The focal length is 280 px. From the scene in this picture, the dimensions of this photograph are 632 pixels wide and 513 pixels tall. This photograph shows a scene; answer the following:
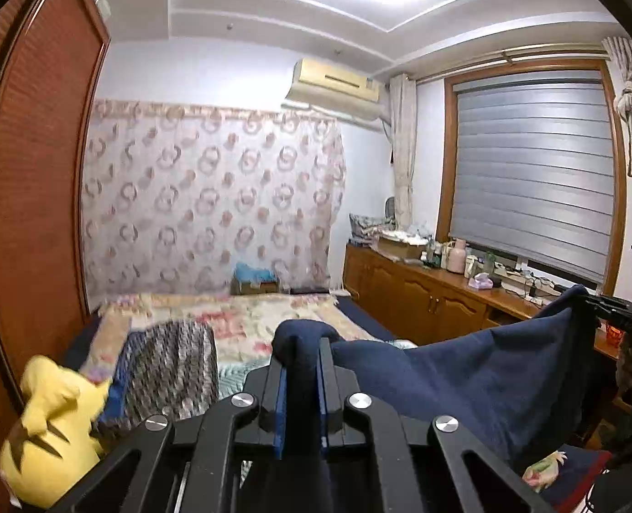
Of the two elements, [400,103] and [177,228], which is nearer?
[177,228]

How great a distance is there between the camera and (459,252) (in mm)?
1824

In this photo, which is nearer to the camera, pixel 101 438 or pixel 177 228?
pixel 101 438

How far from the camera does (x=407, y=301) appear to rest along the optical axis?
189.8 centimetres

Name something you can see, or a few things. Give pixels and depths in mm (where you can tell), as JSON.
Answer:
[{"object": "dark navy garment", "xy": [469, 372]}, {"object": "yellow plush toy", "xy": [54, 432]}, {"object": "cluttered wooden sideboard", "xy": [428, 290], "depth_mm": 1734}]

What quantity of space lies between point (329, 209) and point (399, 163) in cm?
77.0

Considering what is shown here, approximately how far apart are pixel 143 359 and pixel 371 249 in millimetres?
2089

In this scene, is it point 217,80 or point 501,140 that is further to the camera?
point 217,80

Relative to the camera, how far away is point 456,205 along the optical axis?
2063mm

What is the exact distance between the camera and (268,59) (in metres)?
1.93

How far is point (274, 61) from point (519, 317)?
252.1cm

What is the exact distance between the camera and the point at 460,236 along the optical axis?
202.3 centimetres

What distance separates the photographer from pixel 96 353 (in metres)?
0.73

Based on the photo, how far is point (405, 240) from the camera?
2.01 metres

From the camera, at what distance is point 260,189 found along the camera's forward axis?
2.16m

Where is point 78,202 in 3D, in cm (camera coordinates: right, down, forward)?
(-102.5, -26.4, 88.6)

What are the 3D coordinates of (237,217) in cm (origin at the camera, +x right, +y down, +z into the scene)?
(-60.3, -30.7, 212.2)

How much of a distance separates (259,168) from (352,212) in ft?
3.04
